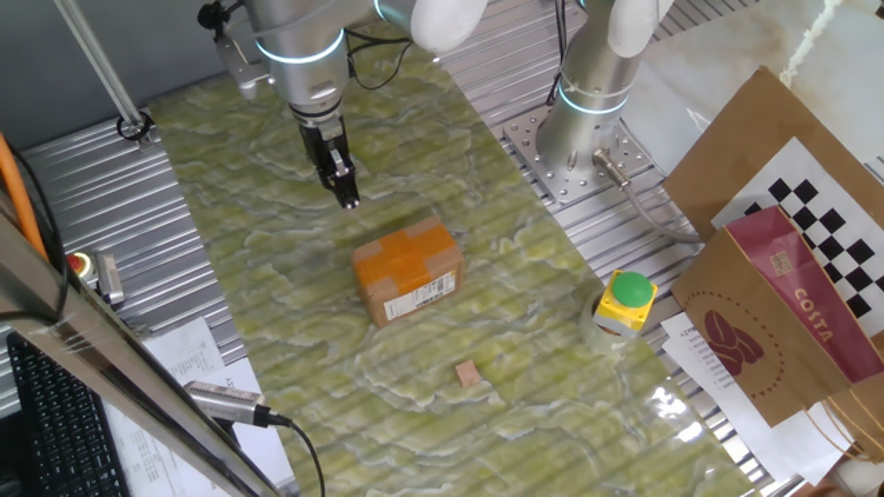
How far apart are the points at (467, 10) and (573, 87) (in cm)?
46.8
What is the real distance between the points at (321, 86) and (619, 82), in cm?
53.6
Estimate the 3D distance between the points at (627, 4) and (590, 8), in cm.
7.4
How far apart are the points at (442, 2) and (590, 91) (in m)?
0.502
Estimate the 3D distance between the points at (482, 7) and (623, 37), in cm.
36.1
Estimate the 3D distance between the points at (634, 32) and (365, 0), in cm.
46.3
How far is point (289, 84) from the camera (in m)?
0.750
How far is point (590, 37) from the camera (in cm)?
100.2
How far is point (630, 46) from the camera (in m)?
0.986
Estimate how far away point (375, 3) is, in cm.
69.1
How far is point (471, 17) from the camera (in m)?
0.683
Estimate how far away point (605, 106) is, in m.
1.103
